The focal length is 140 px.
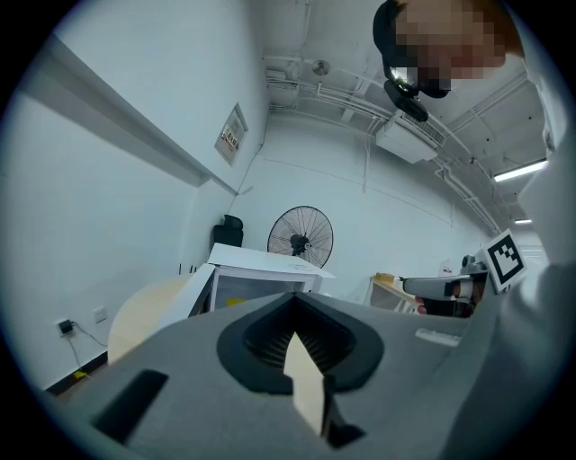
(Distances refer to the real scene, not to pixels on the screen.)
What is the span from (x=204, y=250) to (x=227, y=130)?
4.211ft

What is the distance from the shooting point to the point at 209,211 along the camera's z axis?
1285mm

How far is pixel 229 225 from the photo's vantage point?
1.559 m

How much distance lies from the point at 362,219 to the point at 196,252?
7.186ft

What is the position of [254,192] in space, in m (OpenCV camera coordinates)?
(-0.521, -0.509, 1.855)

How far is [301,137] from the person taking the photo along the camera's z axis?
1.906 meters

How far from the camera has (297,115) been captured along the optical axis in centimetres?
188.6

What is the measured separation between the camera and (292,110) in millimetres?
1753

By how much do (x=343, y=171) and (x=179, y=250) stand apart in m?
2.302

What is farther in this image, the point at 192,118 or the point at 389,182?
the point at 389,182

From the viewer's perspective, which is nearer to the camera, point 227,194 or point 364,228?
point 227,194

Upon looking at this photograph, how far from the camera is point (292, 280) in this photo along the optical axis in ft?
1.396

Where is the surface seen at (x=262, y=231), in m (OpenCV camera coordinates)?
(-0.395, 0.039, 1.845)

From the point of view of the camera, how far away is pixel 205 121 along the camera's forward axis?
2.467ft

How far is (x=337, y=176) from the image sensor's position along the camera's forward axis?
1911 mm

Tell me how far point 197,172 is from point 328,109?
7.394 ft

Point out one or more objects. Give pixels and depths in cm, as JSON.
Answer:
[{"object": "microwave", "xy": [260, 278], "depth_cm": 37.4}]

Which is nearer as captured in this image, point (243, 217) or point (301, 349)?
point (301, 349)
